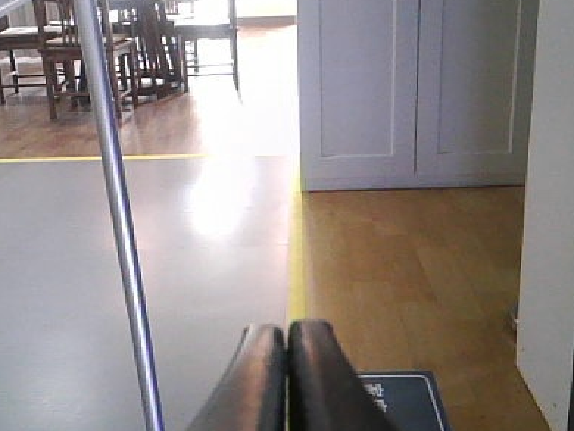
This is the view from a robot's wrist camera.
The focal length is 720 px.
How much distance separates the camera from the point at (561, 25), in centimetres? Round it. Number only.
139
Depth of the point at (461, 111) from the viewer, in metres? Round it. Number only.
2.90
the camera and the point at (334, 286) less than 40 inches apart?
No
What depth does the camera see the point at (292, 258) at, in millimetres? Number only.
2454
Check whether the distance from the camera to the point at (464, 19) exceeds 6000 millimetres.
No
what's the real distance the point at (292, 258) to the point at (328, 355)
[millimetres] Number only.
2356
